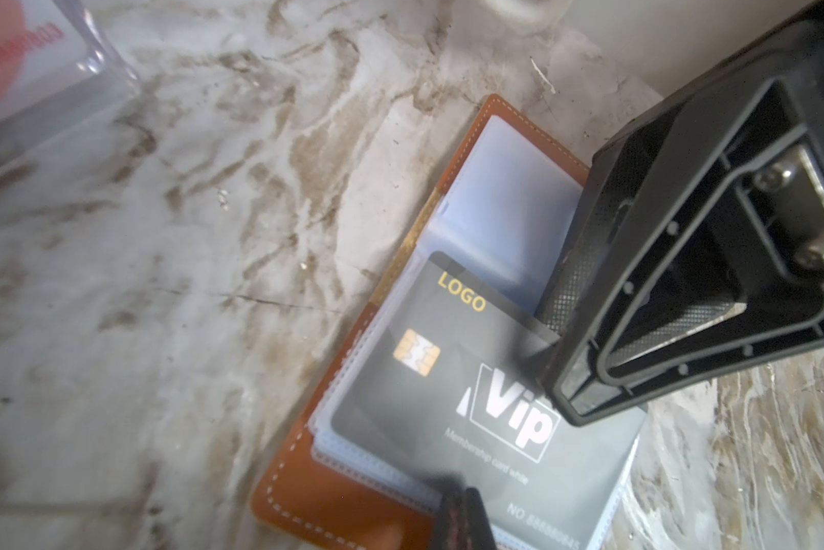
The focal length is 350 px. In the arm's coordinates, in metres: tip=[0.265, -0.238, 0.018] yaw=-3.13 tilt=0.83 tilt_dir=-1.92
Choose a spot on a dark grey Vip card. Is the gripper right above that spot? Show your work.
Dark grey Vip card: at (444, 407)
Spot straight below the gripper: (444, 509)
Offset right in the picture ≈ -0.007 m
Offset up in the picture ≈ 0.027 m
Picture right, in the arm's axes = (cos(yaw), sin(yaw)) = (cos(-3.13), sin(-3.13)) = (-1.000, -0.012)
Picture up, in the arm's axes = (-sin(yaw), cos(yaw)) = (0.012, -1.000)
Move = offset right × picture right + offset up × picture up = -0.007 × (-1.000, -0.012) + 0.027 × (0.012, -1.000) = (0.007, -0.027) m
New position = tip + move = (0.265, -0.238) + (0.007, -0.027) = (0.272, -0.265) m
Distance to move = √(0.007² + (-0.027)²) = 0.028 m
Lined up (within 0.02 m)? 0.028 ≥ 0.02, so no
